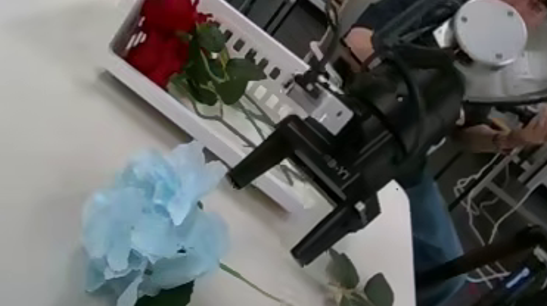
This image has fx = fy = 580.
The red rose @ (159, 59) is roughly 6.2 cm across.
The red rose @ (159, 59) appears at a camera distance of 74.1 cm.
